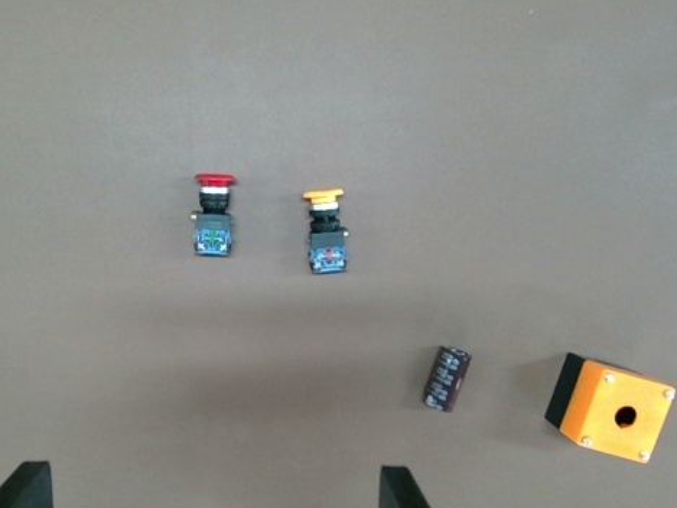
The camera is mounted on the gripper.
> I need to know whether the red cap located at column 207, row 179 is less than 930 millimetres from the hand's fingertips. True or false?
True
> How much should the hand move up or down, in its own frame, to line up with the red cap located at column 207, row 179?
108 millimetres up
